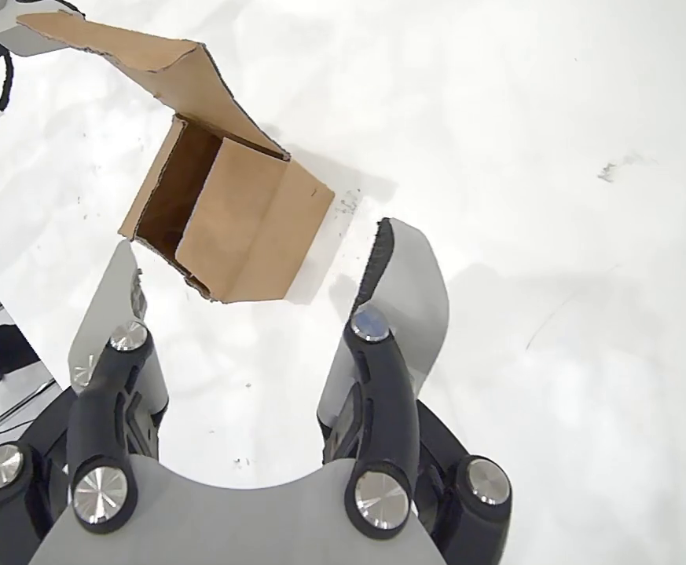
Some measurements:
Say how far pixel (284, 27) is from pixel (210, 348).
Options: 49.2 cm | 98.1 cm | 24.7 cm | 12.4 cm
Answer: 24.7 cm
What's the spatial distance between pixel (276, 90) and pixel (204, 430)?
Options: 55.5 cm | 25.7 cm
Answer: 25.7 cm
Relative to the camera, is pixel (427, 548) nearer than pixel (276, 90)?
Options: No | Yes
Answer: Yes
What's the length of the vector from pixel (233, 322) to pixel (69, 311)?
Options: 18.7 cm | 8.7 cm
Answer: 18.7 cm
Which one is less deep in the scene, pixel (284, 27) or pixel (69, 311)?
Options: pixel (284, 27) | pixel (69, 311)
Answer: pixel (284, 27)
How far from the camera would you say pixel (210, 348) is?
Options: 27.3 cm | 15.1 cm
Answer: 27.3 cm
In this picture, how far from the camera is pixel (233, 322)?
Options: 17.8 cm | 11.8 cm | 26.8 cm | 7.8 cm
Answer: 26.8 cm
